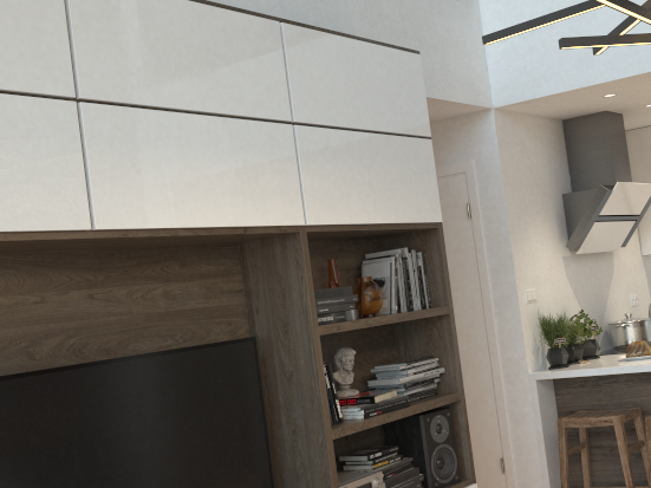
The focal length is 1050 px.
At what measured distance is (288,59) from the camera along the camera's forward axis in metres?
4.01

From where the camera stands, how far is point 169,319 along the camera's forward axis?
3799 millimetres

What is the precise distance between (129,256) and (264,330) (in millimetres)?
645

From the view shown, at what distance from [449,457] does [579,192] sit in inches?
101

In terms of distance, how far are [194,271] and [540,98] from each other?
9.05ft

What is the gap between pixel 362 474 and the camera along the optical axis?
4170mm

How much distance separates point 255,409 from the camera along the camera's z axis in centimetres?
389

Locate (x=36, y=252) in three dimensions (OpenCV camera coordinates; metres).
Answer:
(-0.90, 0.03, 3.40)

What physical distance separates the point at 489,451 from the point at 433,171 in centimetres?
213

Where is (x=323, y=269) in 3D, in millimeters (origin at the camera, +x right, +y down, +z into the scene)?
(-8, 113, 4542)

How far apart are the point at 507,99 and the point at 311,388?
269 cm

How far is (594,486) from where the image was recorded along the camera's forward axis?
595 centimetres

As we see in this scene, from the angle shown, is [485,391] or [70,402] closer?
[70,402]

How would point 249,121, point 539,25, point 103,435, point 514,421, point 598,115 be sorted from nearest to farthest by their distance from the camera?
point 539,25, point 103,435, point 249,121, point 514,421, point 598,115

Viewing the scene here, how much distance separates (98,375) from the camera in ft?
11.0

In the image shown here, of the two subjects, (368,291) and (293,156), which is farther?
(368,291)

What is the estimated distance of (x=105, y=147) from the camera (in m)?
3.24

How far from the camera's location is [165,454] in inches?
138

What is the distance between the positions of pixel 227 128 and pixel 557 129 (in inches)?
140

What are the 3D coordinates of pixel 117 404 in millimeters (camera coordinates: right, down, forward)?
(-654, 509, 3388)

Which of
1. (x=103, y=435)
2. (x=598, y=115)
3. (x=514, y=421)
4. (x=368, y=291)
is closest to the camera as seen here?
(x=103, y=435)

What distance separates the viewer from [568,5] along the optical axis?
5.73 m

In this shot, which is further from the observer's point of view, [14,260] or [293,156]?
[293,156]
